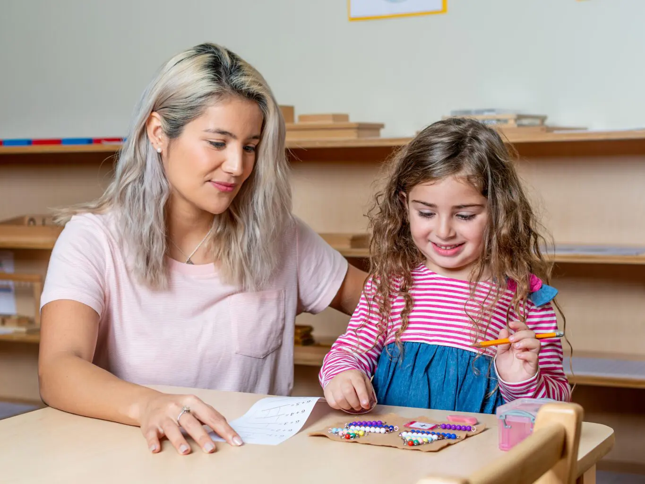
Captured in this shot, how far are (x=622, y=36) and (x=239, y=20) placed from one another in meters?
1.41

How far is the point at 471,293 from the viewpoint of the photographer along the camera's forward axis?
4.98ft

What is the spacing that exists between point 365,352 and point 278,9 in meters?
1.90

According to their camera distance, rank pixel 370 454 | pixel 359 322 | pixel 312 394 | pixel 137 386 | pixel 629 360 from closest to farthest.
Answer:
1. pixel 370 454
2. pixel 137 386
3. pixel 359 322
4. pixel 629 360
5. pixel 312 394

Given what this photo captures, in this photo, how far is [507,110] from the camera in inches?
104

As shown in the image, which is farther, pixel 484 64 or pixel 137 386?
pixel 484 64

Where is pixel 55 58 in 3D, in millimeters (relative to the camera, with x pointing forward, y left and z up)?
(3509, 1139, 783)

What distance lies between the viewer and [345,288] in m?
1.94

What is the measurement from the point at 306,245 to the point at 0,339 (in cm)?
186

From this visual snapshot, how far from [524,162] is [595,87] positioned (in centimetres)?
32

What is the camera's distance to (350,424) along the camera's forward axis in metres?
1.23

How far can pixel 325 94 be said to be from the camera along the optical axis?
3.03m

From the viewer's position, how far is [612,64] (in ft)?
8.54

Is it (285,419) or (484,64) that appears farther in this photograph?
(484,64)

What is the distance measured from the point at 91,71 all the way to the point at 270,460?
2682 mm

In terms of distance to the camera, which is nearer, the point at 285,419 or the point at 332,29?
the point at 285,419

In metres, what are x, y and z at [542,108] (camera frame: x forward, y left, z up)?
(2.69, -0.73, 0.44)

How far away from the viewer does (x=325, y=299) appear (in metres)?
1.92

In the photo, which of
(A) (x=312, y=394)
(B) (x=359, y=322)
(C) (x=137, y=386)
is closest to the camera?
(C) (x=137, y=386)

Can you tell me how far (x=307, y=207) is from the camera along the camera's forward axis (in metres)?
3.13

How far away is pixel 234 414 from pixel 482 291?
520mm

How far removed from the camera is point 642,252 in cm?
241

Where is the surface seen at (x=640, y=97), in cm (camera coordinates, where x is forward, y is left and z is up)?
(259, -101, 46)
